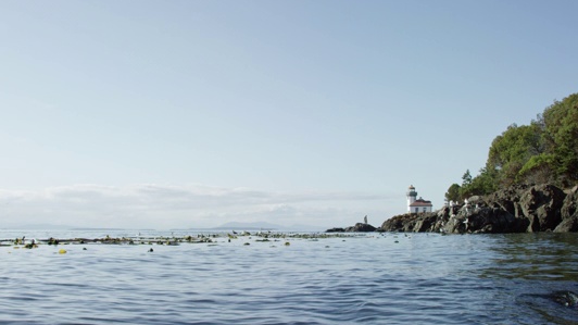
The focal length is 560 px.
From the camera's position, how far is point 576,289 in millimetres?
17457

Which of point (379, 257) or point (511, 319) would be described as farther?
point (379, 257)

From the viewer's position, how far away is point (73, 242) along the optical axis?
56419mm

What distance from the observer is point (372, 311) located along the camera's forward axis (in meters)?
14.6

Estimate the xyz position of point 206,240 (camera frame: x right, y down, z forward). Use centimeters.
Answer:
(-971, 926, 6541)

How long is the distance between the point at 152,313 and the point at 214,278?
8.81m

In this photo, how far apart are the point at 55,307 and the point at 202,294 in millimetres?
4763

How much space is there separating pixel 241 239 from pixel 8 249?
1275 inches

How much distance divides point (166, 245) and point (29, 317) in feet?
139

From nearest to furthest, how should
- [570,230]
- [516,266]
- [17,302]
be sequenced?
[17,302], [516,266], [570,230]

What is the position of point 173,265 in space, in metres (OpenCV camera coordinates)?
(-6.22, 5.55, 29.62)

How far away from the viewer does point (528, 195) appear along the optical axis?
80366 mm

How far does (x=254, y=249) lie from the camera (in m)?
47.7

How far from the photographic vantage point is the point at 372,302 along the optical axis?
1615cm

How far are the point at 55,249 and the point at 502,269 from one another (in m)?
34.2

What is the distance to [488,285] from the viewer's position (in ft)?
64.7

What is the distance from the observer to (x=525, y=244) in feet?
151

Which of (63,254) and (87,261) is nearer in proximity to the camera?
(87,261)

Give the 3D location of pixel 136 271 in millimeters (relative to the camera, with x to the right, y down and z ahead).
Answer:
(-7230, 5147, 26060)

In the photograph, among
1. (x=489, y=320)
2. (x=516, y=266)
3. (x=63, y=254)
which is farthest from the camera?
(x=63, y=254)

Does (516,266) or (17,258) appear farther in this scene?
(17,258)

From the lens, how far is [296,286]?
66.5 feet

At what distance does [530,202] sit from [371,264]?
5673cm
